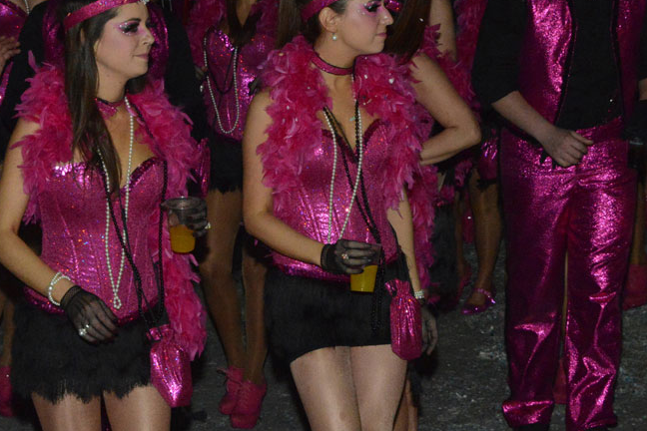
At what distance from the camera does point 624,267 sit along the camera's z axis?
5.64 m

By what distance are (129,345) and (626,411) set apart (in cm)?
295

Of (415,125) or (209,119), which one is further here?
(209,119)

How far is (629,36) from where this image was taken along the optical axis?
219 inches

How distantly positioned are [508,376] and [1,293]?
224 cm

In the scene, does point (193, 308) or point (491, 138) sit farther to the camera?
point (491, 138)

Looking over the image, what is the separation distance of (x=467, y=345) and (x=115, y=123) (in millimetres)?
3441

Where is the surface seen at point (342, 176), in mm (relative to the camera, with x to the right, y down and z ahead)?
(58, -117, 4342)

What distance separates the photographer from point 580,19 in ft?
18.1

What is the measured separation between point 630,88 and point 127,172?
2277 millimetres

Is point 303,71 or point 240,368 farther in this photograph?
point 240,368

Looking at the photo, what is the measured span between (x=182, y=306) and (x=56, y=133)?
2.06ft

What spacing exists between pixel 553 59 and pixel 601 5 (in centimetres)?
28

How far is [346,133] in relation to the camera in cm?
438

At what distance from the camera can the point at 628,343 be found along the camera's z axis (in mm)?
7189

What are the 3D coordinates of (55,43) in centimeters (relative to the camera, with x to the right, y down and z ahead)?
(-91, -59, 499)

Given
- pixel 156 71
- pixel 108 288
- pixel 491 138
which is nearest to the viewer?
pixel 108 288

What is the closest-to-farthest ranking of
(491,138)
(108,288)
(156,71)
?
(108,288)
(156,71)
(491,138)

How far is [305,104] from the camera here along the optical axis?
4.29 m

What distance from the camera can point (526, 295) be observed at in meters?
5.72

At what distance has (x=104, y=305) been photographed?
3.87 m

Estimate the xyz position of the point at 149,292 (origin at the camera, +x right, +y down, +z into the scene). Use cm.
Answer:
(-50, 22, 420)

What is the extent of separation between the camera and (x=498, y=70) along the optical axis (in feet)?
18.3
